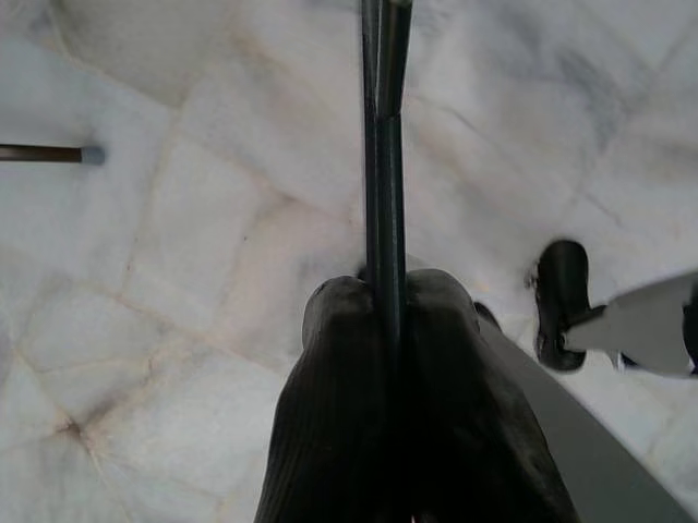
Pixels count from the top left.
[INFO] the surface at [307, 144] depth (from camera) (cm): 62.1
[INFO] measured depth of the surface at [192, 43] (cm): 60.8
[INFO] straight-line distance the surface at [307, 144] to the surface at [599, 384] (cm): 55.9
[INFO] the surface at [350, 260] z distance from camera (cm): 64.0
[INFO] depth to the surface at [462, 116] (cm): 61.4
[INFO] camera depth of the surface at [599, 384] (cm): 66.2
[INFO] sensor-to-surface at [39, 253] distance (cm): 64.9
